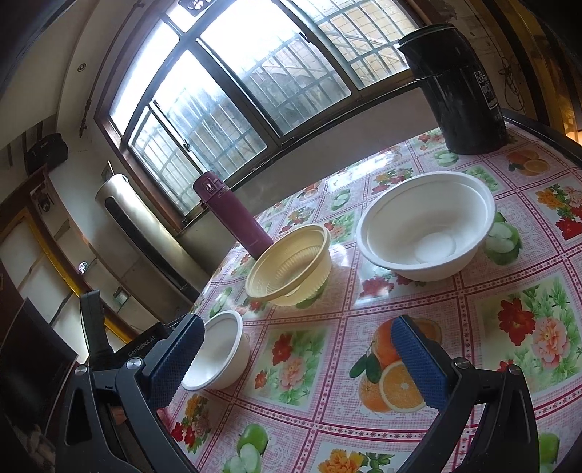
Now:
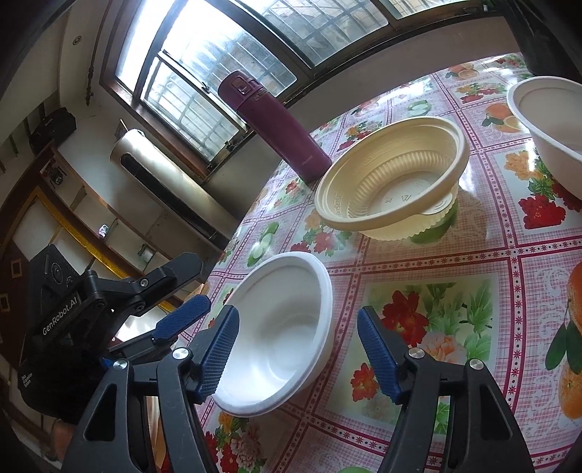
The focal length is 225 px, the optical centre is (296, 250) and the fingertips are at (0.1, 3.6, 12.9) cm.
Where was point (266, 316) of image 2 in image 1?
[216, 348]
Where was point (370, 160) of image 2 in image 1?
[285, 253]
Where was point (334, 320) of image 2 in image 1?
[251, 349]
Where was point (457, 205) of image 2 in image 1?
[325, 285]
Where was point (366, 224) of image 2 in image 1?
[269, 297]
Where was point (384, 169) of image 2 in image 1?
[293, 259]
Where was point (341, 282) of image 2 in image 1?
[258, 329]
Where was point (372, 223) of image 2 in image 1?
[272, 296]
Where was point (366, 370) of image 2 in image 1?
[262, 374]
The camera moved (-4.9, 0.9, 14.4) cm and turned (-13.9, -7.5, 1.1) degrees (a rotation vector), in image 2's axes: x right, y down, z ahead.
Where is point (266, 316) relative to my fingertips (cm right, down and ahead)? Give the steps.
In image 1: (216, 348)
Lens distortion: too large to triangulate
Depth ≈ 20.2 cm
Right of the camera ≈ -2.8 cm
Down from the camera ≈ 6.2 cm
From the fingertips = (right, down, depth) − fingertips = (-2.8, 6.2, 20.2) − (0.1, 3.6, 12.9) = (-2.9, 2.6, 7.3) cm
Between the fingers? no
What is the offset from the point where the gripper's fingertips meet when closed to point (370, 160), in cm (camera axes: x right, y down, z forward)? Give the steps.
In image 1: (285, 253)
Lens distortion: too large to triangulate
Depth ≈ 21.8 cm
Right of the camera ≈ 7.9 cm
Down from the camera ≈ -9.7 cm
From the fingertips = (right, down, depth) − fingertips = (7.9, -9.7, 21.8) − (0.1, 3.6, 12.9) = (7.8, -13.3, 8.9) cm
Between the fingers? no
